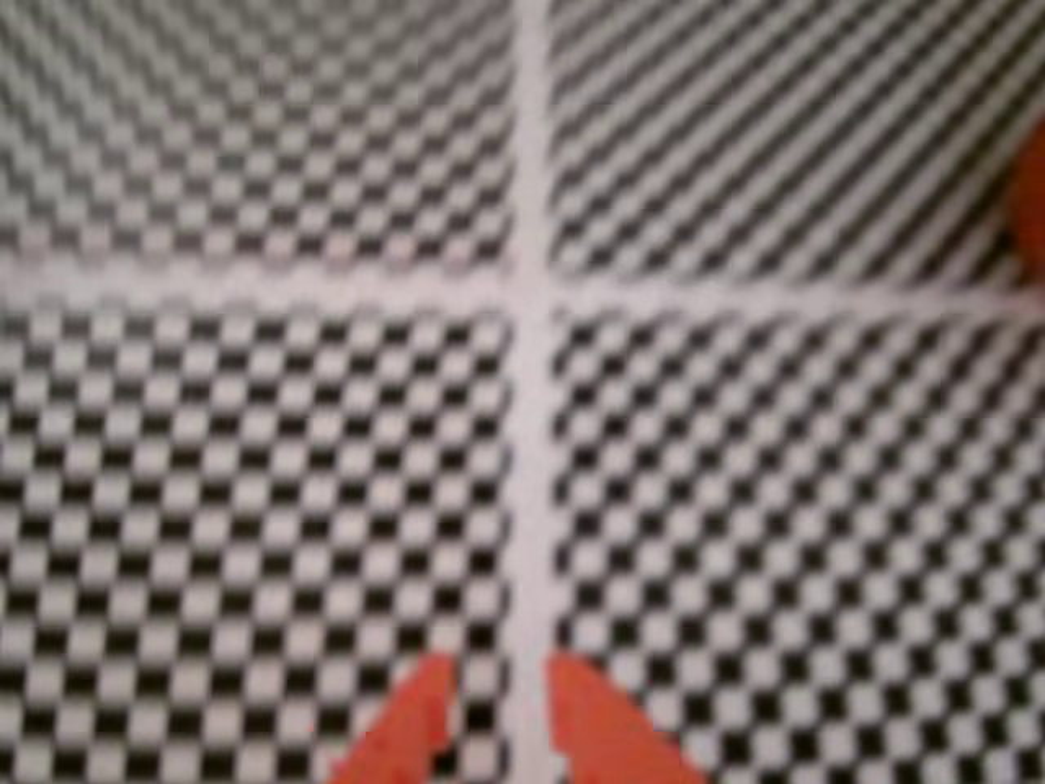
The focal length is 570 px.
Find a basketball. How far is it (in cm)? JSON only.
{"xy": [1031, 213], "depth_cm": 12.6}
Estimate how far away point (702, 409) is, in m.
0.12
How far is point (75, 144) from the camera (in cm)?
12.5
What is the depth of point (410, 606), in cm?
10.7
